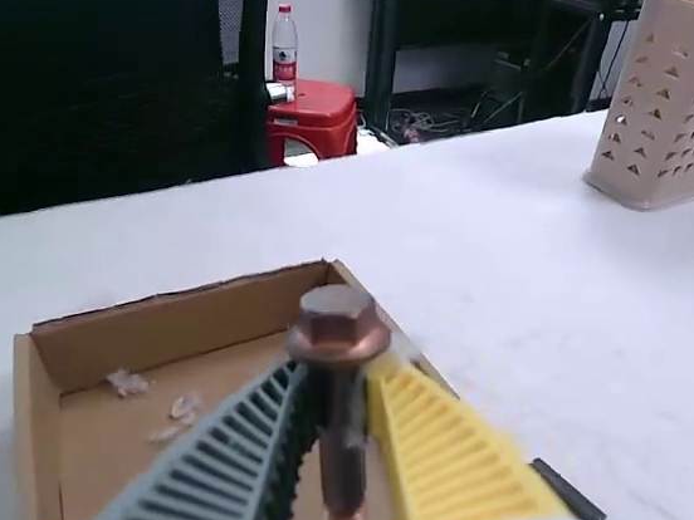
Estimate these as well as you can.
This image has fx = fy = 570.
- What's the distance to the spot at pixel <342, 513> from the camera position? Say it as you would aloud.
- Five inches.
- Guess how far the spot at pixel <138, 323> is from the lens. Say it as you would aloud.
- Thirteen inches.
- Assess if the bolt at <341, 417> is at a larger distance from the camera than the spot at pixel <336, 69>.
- No.
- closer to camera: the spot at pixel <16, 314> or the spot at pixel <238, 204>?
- The spot at pixel <16, 314>.
